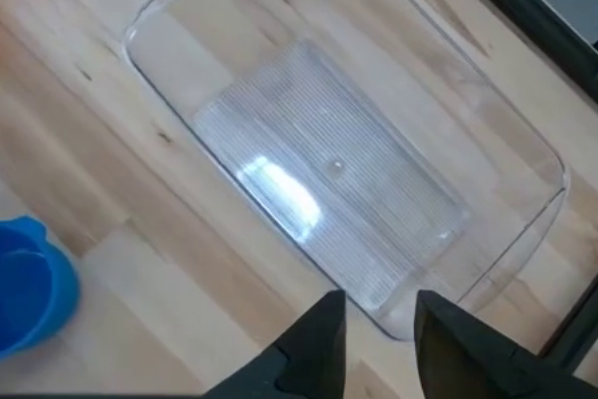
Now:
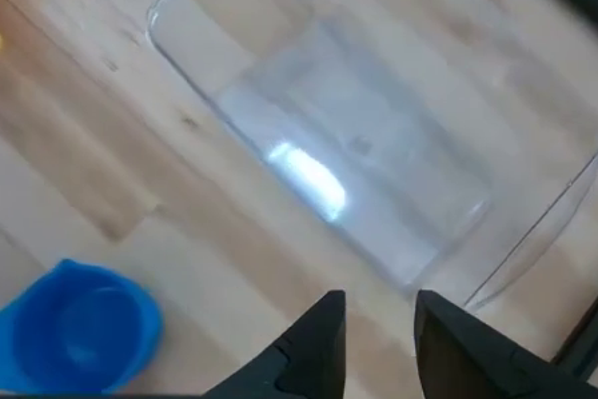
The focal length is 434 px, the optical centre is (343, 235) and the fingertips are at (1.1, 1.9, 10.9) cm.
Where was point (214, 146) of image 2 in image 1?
[187, 161]
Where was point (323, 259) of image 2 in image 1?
[287, 273]
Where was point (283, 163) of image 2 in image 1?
[256, 179]
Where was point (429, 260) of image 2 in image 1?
[398, 283]
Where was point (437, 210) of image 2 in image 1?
[406, 233]
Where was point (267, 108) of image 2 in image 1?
[244, 124]
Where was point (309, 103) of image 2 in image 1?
[286, 123]
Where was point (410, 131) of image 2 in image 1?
[385, 156]
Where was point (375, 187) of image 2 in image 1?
[347, 207]
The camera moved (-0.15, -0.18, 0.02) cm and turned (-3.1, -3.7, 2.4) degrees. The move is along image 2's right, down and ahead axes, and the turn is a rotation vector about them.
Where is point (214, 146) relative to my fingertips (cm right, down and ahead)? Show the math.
In image 1: (187, 161)
Lens distortion: small
Without the rotation = (187, 161) rotated by (3.1, 3.7, -2.4) degrees = (213, 144)
Parallax in y = 144 - 146 = -2 px, too small to triangulate
Estimated depth: about 32.6 cm
Right of the camera: about -9.8 cm
Down from the camera: about -6.8 cm
Offset = (right, down, depth) - fingertips = (-9.8, -6.8, 32.6) - (1.1, 1.9, 10.9) = (-10.9, -8.7, 21.7) cm
Between the fingers? no
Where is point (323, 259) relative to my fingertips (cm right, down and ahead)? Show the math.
In image 1: (287, 273)
Lens distortion: small
Without the rotation = (287, 273) rotated by (3.1, 3.7, -2.4) degrees = (317, 251)
Parallax in y = 251 - 259 = -8 px, too small to triangulate
Estimated depth: about 32.0 cm
Right of the camera = (x - centre x) * depth / focal length = (323 - 343) * 32.0 / 434 = -1.5 cm
Down from the camera = (y - centre y) * depth / focal length = (259 - 235) * 32.0 / 434 = 1.8 cm
Offset = (right, down, depth) - fingertips = (-1.5, 1.8, 32.0) - (1.1, 1.9, 10.9) = (-2.6, -0.1, 21.1) cm
Between the fingers? no
